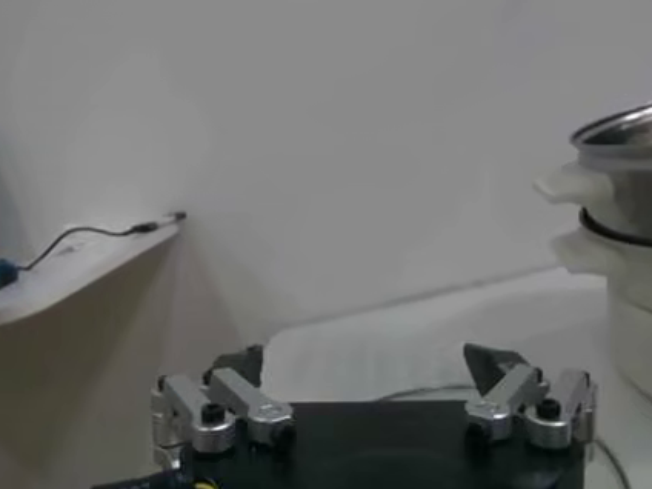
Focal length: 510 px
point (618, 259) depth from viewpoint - 38 cm
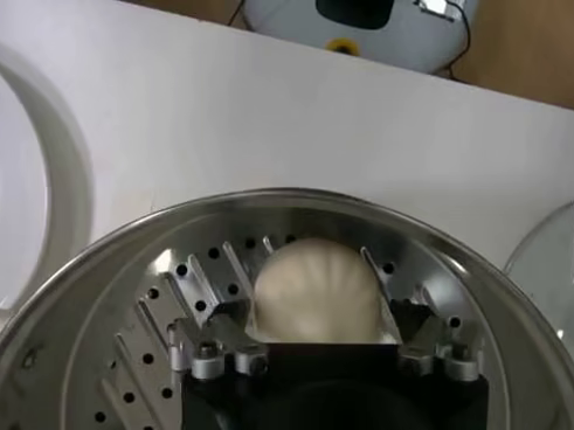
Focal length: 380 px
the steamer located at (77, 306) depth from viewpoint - 21 cm
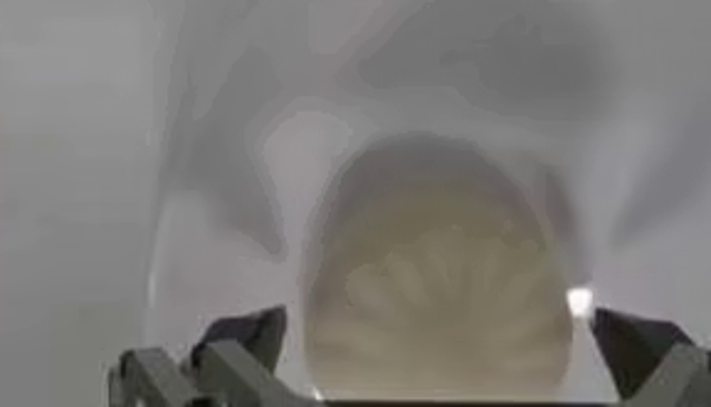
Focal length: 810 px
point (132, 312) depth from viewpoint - 27 cm
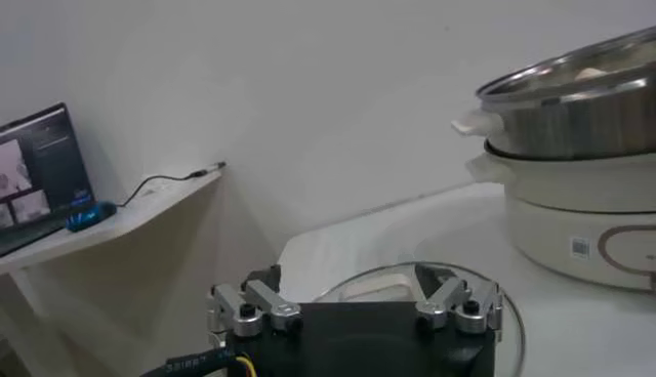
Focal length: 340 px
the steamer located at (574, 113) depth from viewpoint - 29 cm
